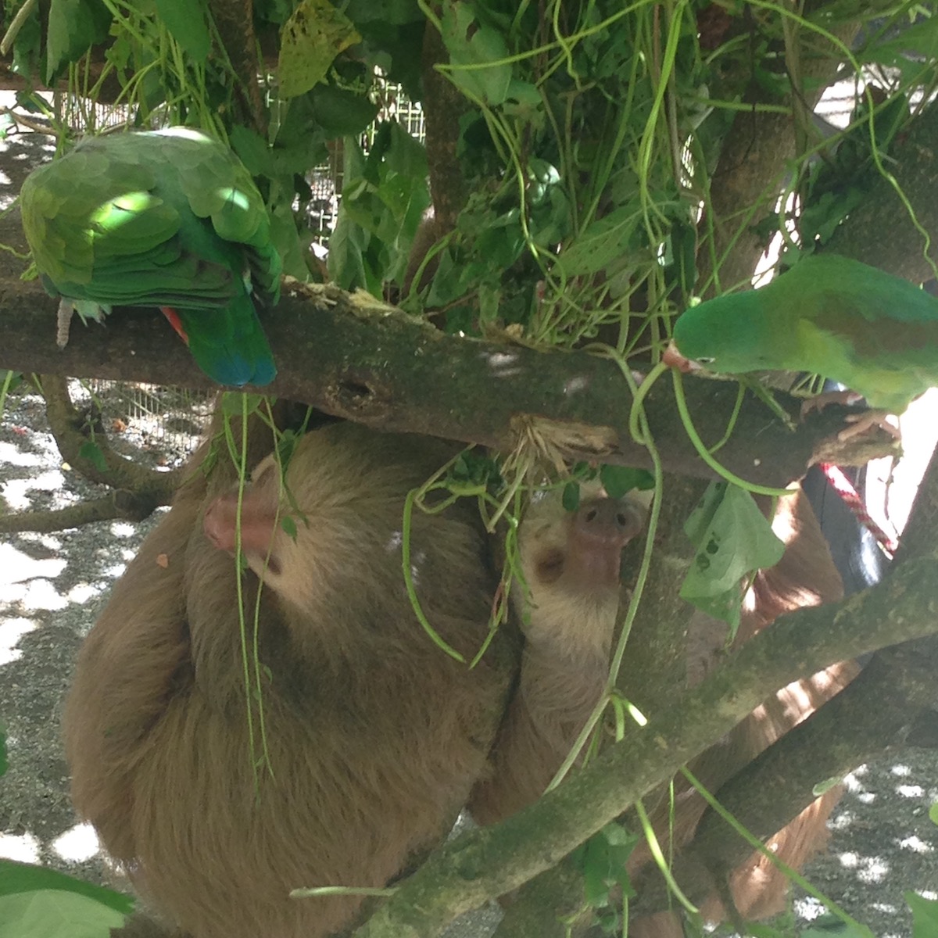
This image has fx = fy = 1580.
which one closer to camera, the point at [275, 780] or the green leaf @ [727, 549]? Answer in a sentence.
Between the green leaf @ [727, 549] and the point at [275, 780], the nearer to the camera turns out to be the green leaf @ [727, 549].
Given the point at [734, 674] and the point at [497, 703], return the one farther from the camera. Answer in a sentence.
Comparing the point at [734, 674] with the point at [497, 703], the object at greater depth is the point at [497, 703].
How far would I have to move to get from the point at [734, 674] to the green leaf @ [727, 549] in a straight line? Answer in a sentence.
The point at [734, 674] and the green leaf @ [727, 549] are 10.5 cm apart.
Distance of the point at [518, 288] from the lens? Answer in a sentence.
In this image, the depth of the point at [518, 288] is roughly 118.3 cm.
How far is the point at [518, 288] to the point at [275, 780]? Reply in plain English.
Straight-line distance, the point at [518, 288] to the point at [275, 780]: 63.8 cm.
